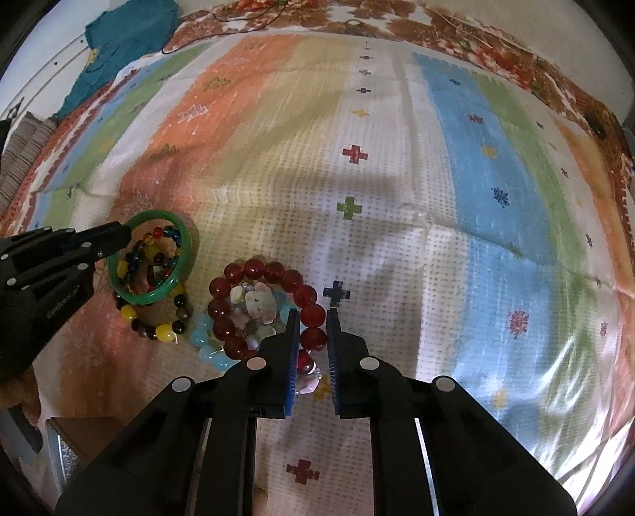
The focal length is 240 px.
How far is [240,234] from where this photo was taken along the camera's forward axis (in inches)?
6.32

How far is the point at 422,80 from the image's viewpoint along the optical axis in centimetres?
24.3

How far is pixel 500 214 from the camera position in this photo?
164 mm

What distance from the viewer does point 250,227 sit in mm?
162

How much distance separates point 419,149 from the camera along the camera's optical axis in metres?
0.185

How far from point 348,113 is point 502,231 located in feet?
0.575

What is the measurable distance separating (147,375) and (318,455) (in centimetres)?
12.5

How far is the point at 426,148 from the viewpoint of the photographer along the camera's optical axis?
186 mm

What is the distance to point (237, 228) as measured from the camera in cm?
16.2

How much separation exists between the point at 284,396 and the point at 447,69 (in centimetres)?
47.8

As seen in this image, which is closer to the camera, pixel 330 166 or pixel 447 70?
pixel 330 166

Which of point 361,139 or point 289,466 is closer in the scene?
point 289,466

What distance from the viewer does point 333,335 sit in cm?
9.6

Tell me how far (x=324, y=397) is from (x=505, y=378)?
128 millimetres

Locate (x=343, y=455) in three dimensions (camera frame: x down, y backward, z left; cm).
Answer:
(11.3, -10.6, -1.5)

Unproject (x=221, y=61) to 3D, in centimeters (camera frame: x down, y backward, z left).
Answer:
(-31.3, -26.8, 15.1)

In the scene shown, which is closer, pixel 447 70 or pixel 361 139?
pixel 361 139
